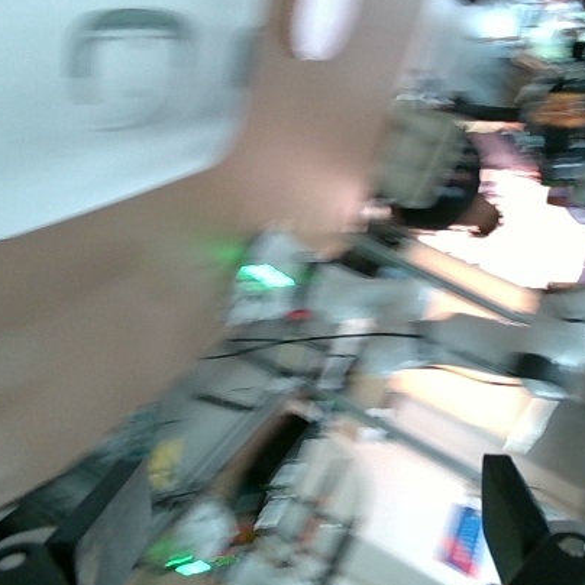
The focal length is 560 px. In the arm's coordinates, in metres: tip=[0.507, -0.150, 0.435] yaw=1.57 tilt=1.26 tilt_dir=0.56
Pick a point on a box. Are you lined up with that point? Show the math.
Box: pixel (48, 61)
Going straight down, the gripper lands: left of the image
Offset right in the image ≈ 0.133 m
Offset up in the image ≈ -0.072 m
Image right, in the arm's axes = (cos(yaw), sin(yaw)) = (cos(1.57), sin(1.57)) = (0.001, 1.000)
Image up, in the arm's axes = (-sin(yaw), cos(yaw)) = (-1.000, 0.001)
Move = offset right · image right + offset up · image up = 0.133 · (0.001, 1.000) + (-0.072) · (-1.000, 0.001) = (0.072, 0.133) m
Goal = tip + move = (0.507, -0.150) + (0.072, 0.133) = (0.579, -0.017) m
Length of the move = √(0.072² + 0.133²) = 0.151 m
Lined up (within 0.02 m)? 0.151 ≥ 0.02, so no
